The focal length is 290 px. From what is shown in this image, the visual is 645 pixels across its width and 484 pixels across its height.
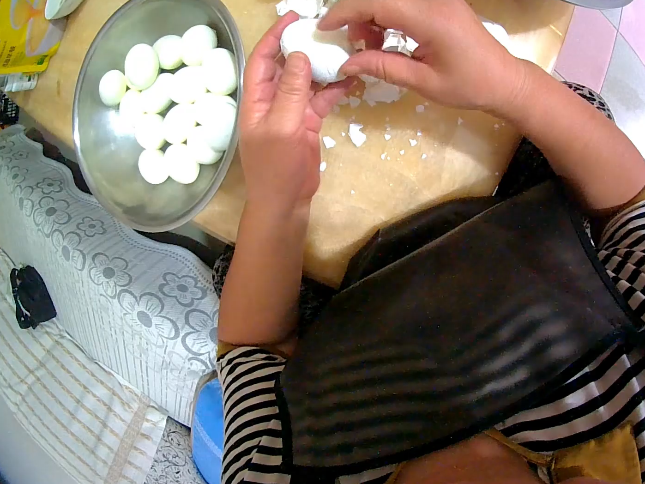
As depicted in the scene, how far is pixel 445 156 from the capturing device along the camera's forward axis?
0.286m

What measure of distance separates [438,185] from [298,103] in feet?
0.653

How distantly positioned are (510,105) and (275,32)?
175mm

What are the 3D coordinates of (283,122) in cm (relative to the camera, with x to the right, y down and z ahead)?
(-2.7, -7.8, 17.7)

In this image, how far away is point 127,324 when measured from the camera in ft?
1.893

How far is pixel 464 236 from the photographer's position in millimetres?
217

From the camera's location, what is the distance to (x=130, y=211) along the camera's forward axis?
10.82 inches

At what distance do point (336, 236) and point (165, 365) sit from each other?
60.3 cm

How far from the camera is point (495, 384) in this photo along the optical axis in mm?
145

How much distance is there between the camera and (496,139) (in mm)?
266

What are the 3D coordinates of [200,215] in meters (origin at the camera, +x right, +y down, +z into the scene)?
(-0.166, -0.033, 0.359)

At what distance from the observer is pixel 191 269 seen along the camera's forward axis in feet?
2.297

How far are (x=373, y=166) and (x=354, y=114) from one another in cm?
6.1

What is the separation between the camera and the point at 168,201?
30.0 cm

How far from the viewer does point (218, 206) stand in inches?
14.08

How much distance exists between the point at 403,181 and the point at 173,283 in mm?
600

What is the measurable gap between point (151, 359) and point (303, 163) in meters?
0.728

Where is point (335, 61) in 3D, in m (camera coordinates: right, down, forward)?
(0.006, -0.123, 0.167)
